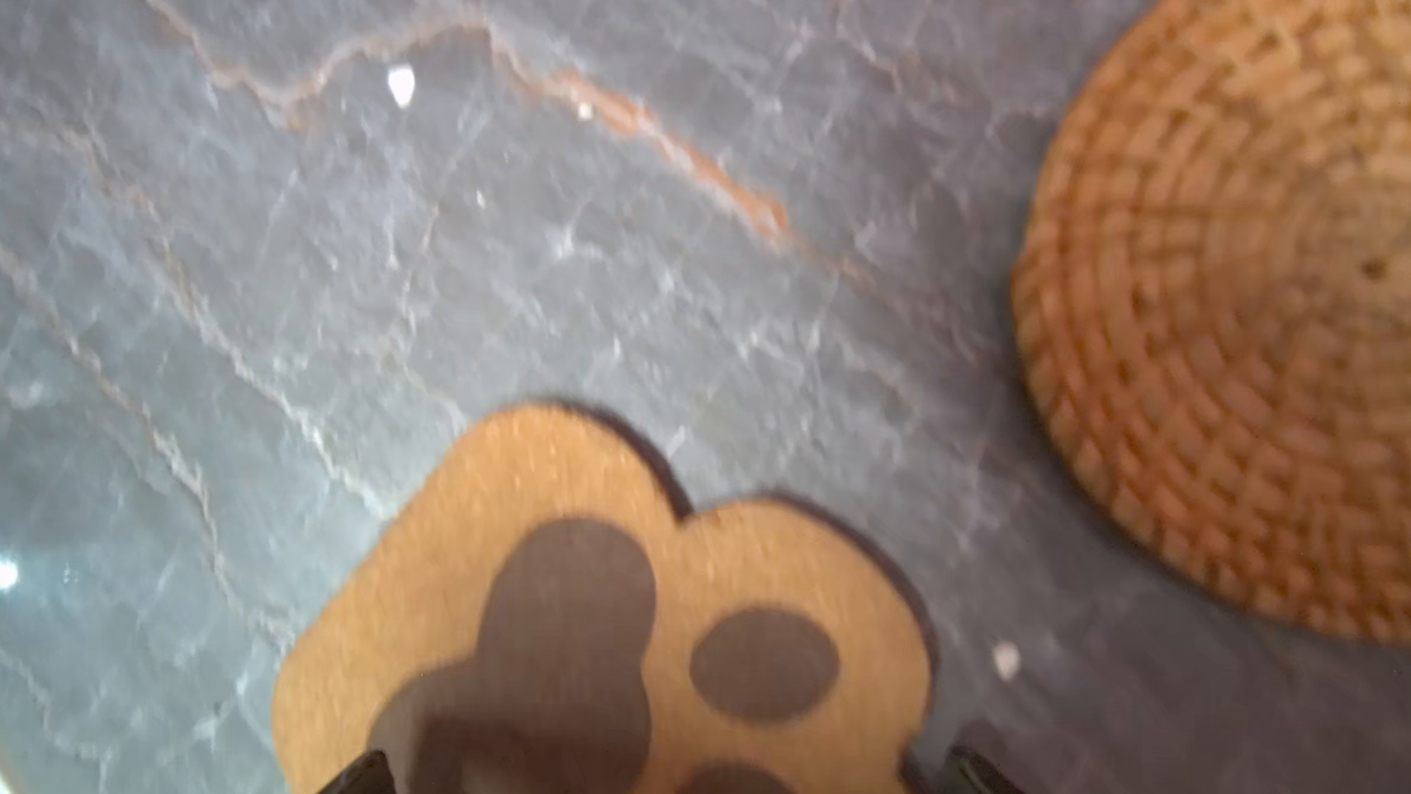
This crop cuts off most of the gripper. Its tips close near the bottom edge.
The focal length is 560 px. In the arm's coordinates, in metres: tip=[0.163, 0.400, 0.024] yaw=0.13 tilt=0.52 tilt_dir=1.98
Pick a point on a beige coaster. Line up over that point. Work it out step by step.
Beige coaster: pixel (636, 688)
Going straight down, the gripper lands at: (655, 770)
Error right in the picture ≈ -0.004 m
Error up in the picture ≈ 0.013 m
Picture right, in the arm's axes = (cos(yaw), sin(yaw)) = (cos(0.13), sin(0.13)) = (0.992, 0.130)
Picture up, in the arm's axes = (-sin(yaw), cos(yaw)) = (-0.130, 0.992)
Move = error right × picture right + error up × picture up = -0.004 × (0.992, 0.130) + 0.013 × (-0.130, 0.992) = (-0.006, 0.012) m
New position = tip + move = (0.163, 0.400) + (-0.006, 0.012) = (0.157, 0.412) m
Length of the move = √((-0.006)² + 0.012²) = 0.013 m
Lined up before the move (within 0.02 m)? 0.013 < 0.02, so yes
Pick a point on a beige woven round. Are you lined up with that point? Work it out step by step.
Beige woven round: pixel (1236, 279)
Going straight down, the gripper lands at: (655, 770)
Error right in the picture ≈ 0.094 m
Error up in the picture ≈ 0.078 m
Picture right, in the arm's axes = (cos(yaw), sin(yaw)) = (cos(0.13), sin(0.13)) = (0.992, 0.130)
Picture up, in the arm's axes = (-sin(yaw), cos(yaw)) = (-0.130, 0.992)
Move = error right × picture right + error up × picture up = 0.094 × (0.992, 0.130) + 0.078 × (-0.130, 0.992) = (0.083, 0.090) m
New position = tip + move = (0.163, 0.400) + (0.083, 0.090) = (0.246, 0.490) m
Length of the move = √(0.083² + 0.090²) = 0.122 m
Lined up (within 0.02 m)? 0.122 ≥ 0.02, so no
